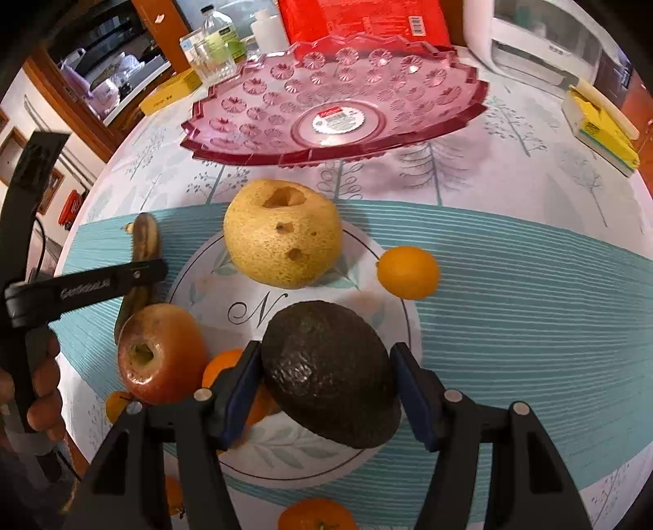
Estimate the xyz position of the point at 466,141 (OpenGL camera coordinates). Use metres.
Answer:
(0.135, 0.135, -0.187)

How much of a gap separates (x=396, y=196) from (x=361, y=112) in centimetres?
12.3

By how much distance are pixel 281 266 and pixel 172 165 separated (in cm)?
28.1

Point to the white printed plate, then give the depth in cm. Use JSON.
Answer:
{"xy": [391, 309], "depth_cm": 15.0}

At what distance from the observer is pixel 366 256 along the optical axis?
0.166 meters

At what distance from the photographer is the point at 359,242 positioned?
0.170 meters

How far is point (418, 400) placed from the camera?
0.247ft

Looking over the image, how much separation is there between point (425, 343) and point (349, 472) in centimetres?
9.3

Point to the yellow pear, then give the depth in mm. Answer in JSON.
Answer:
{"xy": [282, 232], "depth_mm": 116}

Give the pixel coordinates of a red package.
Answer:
(363, 20)

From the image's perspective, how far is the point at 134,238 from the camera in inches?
6.47

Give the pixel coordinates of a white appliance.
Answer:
(543, 36)

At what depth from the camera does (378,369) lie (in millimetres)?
98

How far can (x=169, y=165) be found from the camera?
0.268 m

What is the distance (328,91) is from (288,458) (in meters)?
0.360

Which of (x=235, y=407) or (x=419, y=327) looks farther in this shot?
(x=419, y=327)

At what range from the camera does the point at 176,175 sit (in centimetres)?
25.2

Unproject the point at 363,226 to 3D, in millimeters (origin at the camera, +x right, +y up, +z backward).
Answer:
(26, 39, -174)

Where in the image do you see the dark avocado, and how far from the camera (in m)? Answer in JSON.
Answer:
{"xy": [330, 371], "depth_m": 0.093}

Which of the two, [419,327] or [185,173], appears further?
[185,173]

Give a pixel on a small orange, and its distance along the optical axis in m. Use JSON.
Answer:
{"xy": [408, 272], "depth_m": 0.129}

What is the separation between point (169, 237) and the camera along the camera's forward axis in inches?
8.38

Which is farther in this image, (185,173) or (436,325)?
(185,173)
